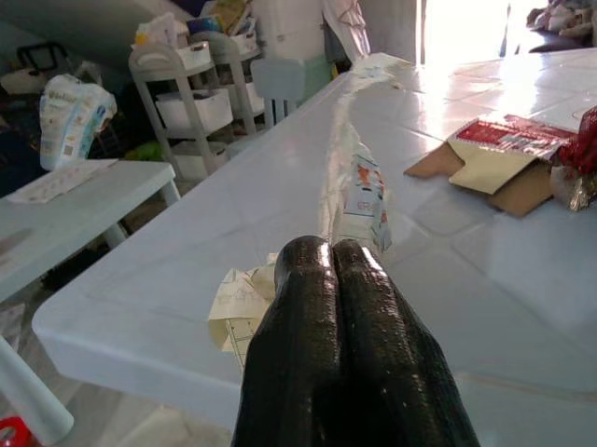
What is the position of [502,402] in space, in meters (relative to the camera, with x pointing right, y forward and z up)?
(0.084, 0.155, -0.075)

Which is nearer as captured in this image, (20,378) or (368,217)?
(368,217)

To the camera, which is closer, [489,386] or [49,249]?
[489,386]

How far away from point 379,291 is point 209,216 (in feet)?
0.964

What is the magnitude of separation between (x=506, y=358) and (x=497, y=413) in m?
0.029

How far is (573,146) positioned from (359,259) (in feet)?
0.842

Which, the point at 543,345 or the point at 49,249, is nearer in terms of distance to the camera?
the point at 543,345

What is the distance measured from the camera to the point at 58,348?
238mm

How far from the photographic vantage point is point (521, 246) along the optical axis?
0.238 m

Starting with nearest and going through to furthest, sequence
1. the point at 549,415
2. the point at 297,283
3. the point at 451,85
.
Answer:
the point at 297,283 < the point at 549,415 < the point at 451,85

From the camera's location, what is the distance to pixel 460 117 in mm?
473

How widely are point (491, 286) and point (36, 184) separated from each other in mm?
1512

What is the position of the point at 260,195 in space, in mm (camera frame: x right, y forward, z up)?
(-38, 369, 27)

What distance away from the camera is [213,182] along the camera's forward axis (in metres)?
0.416

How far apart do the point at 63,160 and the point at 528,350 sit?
167.9 centimetres

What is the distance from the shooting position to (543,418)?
148 mm

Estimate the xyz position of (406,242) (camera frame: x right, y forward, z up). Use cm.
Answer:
(7.4, 26.1, -1.3)

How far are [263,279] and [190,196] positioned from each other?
291mm

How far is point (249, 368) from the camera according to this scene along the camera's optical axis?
6.7 centimetres

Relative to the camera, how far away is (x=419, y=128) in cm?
46.3

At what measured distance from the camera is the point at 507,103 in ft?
1.628

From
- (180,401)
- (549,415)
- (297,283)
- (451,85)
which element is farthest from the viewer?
(451,85)

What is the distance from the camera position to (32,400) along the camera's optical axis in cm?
92.8
